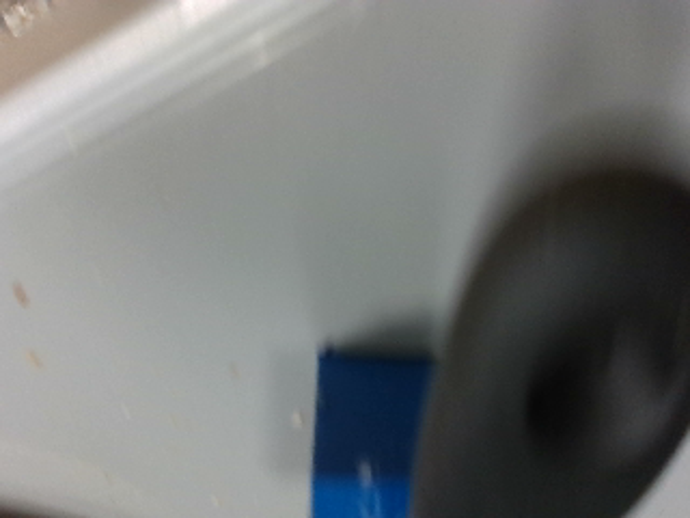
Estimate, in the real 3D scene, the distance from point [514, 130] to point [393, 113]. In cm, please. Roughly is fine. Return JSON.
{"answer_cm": 2}
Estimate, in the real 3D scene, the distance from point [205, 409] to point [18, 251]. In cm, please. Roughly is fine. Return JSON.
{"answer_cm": 5}
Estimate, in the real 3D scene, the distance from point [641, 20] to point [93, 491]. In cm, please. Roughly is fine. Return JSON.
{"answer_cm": 16}
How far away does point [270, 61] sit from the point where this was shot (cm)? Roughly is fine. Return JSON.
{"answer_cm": 10}
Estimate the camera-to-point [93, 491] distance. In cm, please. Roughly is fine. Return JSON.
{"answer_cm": 17}
